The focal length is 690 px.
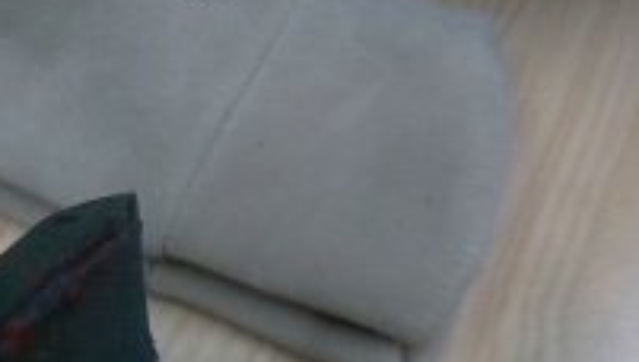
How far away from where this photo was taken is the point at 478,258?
117mm

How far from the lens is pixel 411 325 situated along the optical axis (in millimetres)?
114

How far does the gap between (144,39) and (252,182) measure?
3.8 centimetres

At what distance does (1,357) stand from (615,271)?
0.123 metres

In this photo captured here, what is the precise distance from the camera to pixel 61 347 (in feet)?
0.237

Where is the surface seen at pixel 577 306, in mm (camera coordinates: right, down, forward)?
(54, 26, 140)

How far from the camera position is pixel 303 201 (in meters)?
0.122

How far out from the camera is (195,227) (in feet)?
0.409

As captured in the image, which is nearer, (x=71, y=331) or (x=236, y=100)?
(x=71, y=331)

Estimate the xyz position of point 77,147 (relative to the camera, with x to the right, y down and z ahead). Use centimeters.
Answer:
(-4.7, -0.6, 13.6)

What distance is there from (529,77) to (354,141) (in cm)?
7.2

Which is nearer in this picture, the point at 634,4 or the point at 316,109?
the point at 316,109

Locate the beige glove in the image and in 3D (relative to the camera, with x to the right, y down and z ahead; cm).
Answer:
(205, 103), at (-2.1, -1.5, 13.1)

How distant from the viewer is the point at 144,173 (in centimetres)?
13.1

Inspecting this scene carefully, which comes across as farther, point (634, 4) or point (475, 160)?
point (634, 4)

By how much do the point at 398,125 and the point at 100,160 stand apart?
58 mm

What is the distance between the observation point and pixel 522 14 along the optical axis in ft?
0.631

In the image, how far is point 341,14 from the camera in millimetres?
145
